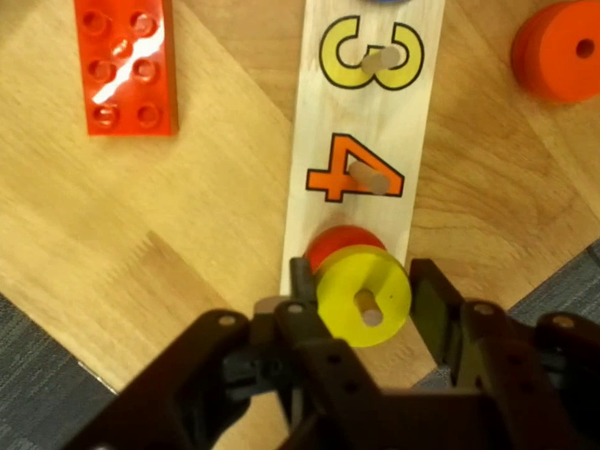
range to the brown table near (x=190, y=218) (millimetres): 200
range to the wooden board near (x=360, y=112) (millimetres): 193
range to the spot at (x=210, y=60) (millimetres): 185
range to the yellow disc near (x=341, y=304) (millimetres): 167
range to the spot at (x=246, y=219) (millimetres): 203
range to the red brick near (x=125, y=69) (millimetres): 165
